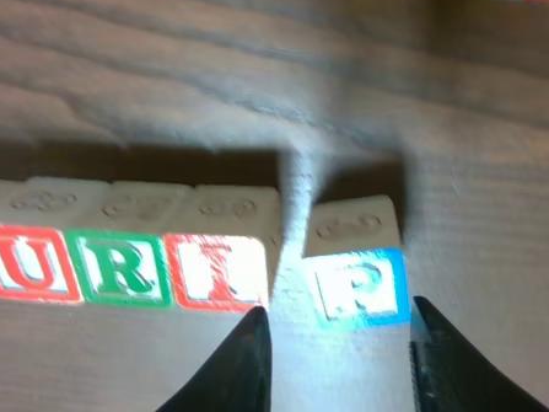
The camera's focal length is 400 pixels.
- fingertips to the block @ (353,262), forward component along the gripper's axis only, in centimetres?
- 2.6 cm
